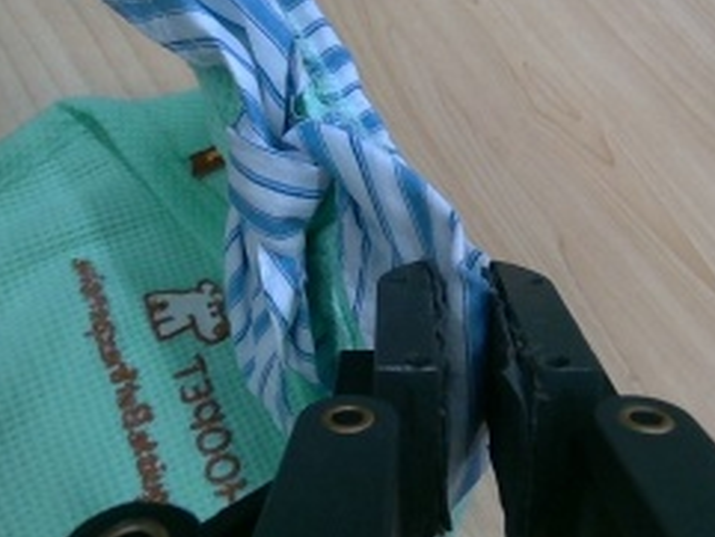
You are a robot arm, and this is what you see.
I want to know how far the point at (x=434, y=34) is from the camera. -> about 27.7 centimeters
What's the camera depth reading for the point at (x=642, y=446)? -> about 6.4 centimeters
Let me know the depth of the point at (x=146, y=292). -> about 19.5 centimeters
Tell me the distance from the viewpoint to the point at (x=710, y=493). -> about 5.7 centimeters
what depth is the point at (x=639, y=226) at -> about 25.3 centimeters
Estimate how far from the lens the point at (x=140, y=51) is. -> about 23.8 centimeters
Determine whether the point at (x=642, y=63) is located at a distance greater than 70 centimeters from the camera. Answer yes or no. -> no
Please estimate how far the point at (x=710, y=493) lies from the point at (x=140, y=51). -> about 23.4 centimeters
